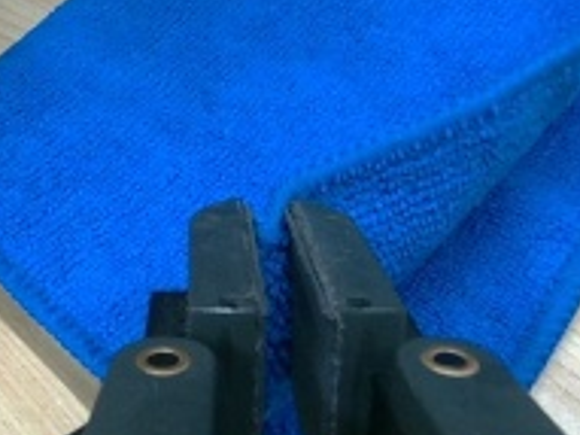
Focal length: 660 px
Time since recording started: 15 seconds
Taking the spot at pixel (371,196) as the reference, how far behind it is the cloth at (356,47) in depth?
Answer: 0.056 metres
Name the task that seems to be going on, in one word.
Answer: Folding
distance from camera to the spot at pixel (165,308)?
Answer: 0.089 metres
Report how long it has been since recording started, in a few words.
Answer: 15 seconds
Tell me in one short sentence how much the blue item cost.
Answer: I can't tell its price from the photo.
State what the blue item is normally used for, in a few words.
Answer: Wiping and drying surfaces
